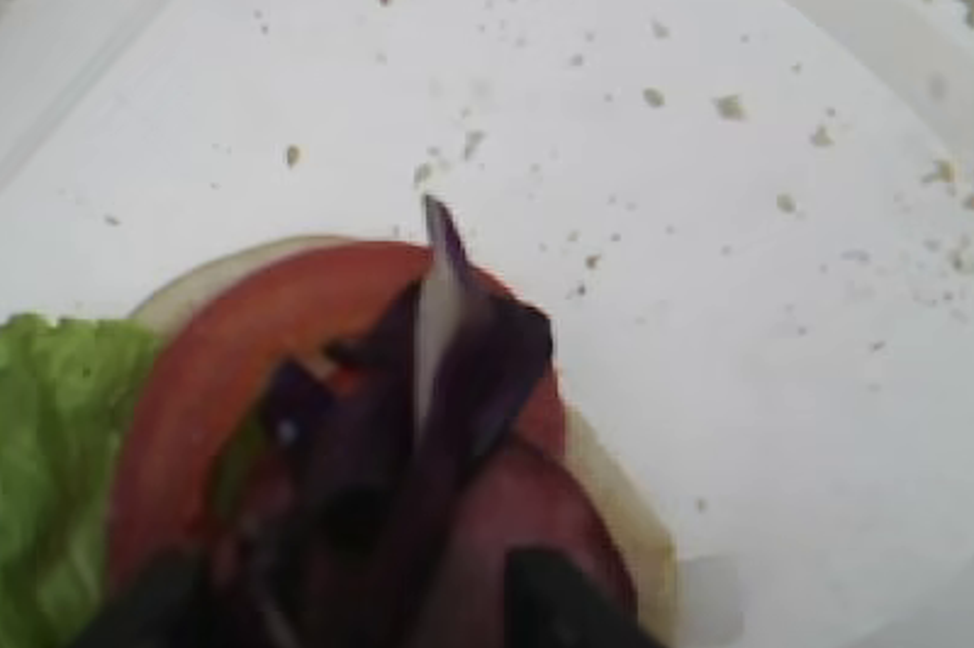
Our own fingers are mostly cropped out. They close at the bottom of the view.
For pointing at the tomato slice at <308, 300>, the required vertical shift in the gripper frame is up.
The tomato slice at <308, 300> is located 46mm from the end effector's fingertips.
